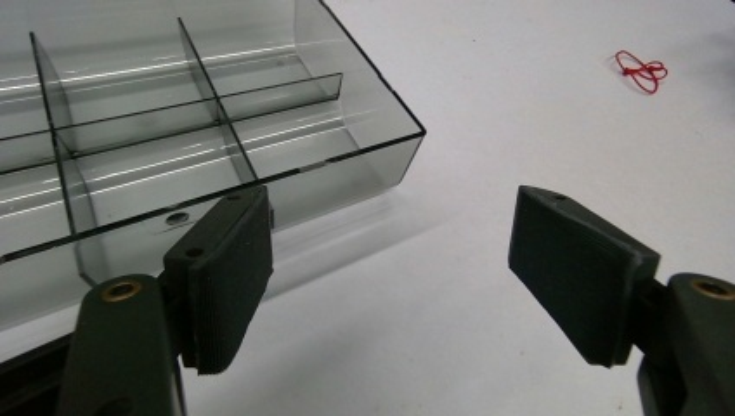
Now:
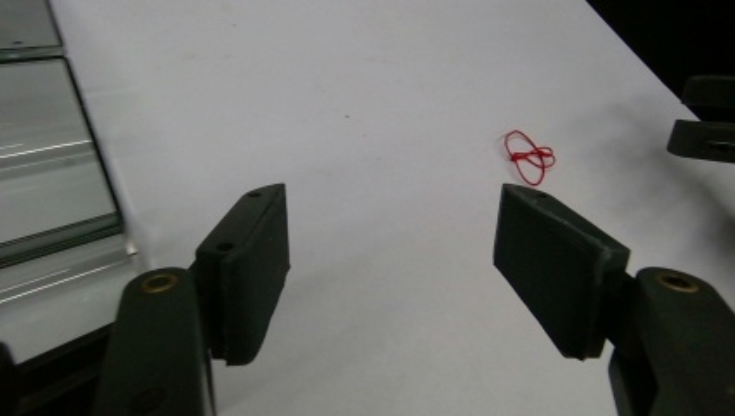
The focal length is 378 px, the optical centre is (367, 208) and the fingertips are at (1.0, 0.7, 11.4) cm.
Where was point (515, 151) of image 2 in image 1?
[627, 66]
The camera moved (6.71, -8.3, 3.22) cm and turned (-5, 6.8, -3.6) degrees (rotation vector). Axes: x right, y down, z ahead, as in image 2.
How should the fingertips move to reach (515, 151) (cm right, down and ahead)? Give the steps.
Match in image 1: (627, 66)
Lens distortion: small
With the camera's turn undone = (627, 66) rotated by (5, -6.8, 3.6) degrees = (582, 54)
Parallax in y = 54 - 151 = -97 px
Pixels from centre = 54 - 208 = -154 px
Depth = (focal length × move down - pixels from centre × move ahead) / parallax = (378 × (-8.3) - (-154) × 3.22) / (-97) = (-3137.4 - (-495.88)) / (-97) = -2641.52 / (-97) = 27.2 cm
Right of the camera = (x - centre x) × depth / focal length = (515 - 367) × 27.2 / 378 = 10.6 cm
Down from the camera = (y - centre y) × depth / focal length = (151 - 208) × 27.2 / 378 = -4.1 cm
From the fingertips = (right, down, depth) - fingertips = (10.6, -4.1, 27.2) - (1.0, 0.7, 11.4) = (9.6, -4.8, 15.8) cm
Is that point where the fingertips would close? no
